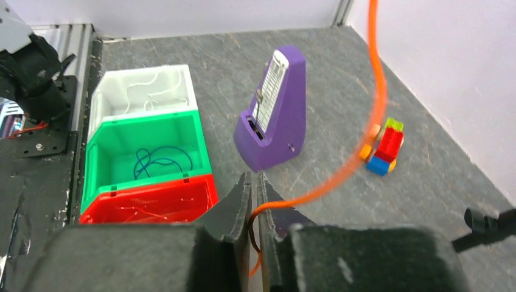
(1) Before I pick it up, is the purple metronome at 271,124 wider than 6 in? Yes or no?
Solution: No
